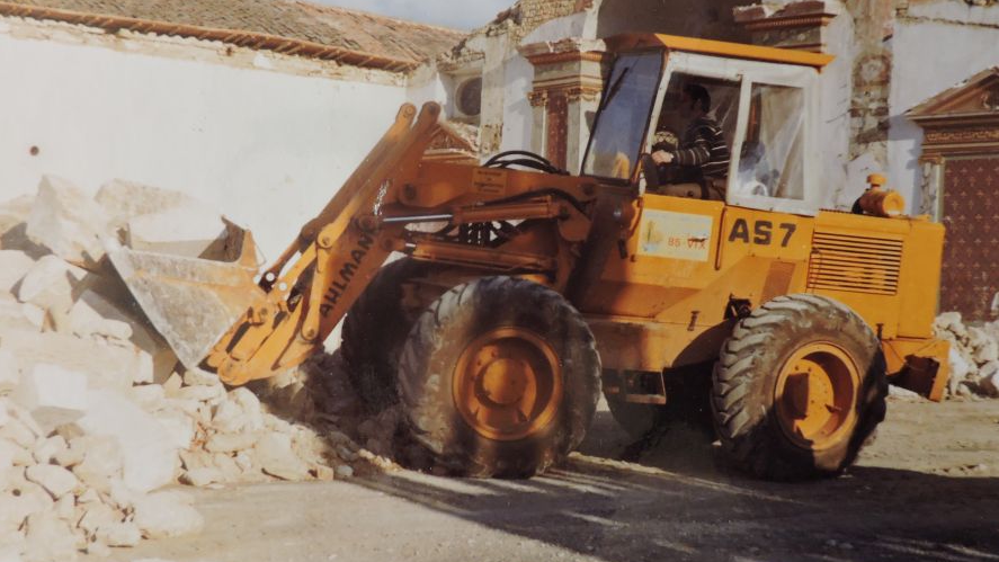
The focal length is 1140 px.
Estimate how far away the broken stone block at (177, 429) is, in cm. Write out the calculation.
Endpoints: (155, 420), (193, 420)
Physical span ≈ 21.6 cm
Span in the image = 193 − 155 = 38 px
Depth = focal length × physical span / span in the image = 1140 × 21.6 / 38 = 648.0 cm
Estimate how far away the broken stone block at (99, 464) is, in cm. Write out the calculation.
Endpoints: (99, 436), (99, 491)
Physical span ≈ 26.9 cm
Span in the image = 491 − 436 = 55 px
Depth = focal length × physical span / span in the image = 1140 × 26.9 / 55 = 557.6 cm
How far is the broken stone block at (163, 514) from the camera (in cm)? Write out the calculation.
Endpoints: (132, 518), (201, 515)
Physical span ≈ 32.2 cm
Span in the image = √((201 − 132)² + (518 − 515)²) = 69 px
Depth = focal length × physical span / span in the image = 1140 × 32.2 / 69 = 532.0 cm
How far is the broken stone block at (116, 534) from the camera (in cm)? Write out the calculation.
Endpoints: (95, 535), (142, 535)
Physical span ≈ 20.7 cm
Span in the image = 142 − 95 = 47 px
Depth = focal length × physical span / span in the image = 1140 × 20.7 / 47 = 502.1 cm
